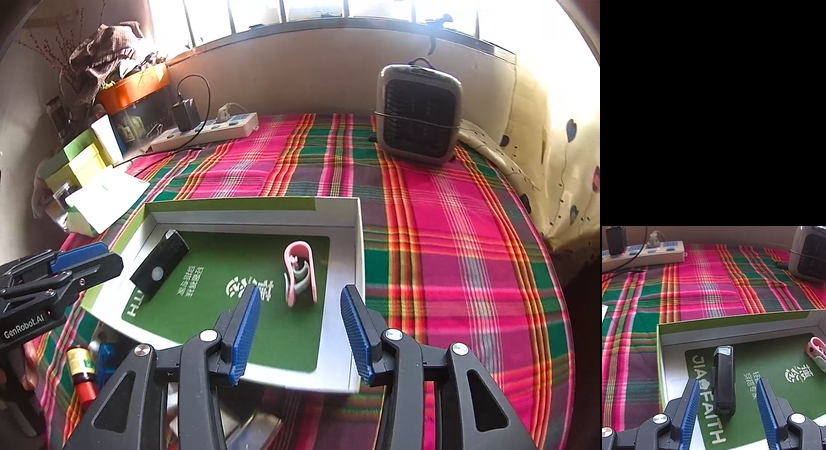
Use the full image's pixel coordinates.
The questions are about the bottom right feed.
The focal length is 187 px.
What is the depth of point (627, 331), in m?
0.22
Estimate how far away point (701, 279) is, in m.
0.33
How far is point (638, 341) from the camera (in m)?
0.21
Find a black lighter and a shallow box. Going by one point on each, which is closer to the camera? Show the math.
Black lighter: pixel (724, 380), depth ≈ 16.5 cm
Shallow box: pixel (742, 323), depth ≈ 22.6 cm
Depths: 16.5 < 22.6
Closer: black lighter
